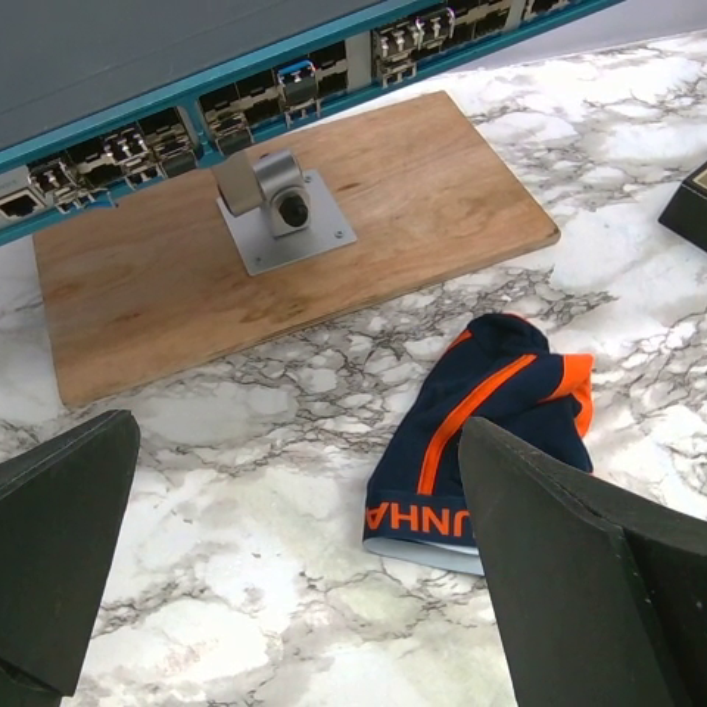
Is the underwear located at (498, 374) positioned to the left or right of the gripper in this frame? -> right
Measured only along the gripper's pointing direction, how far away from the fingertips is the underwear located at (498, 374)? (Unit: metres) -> 0.15
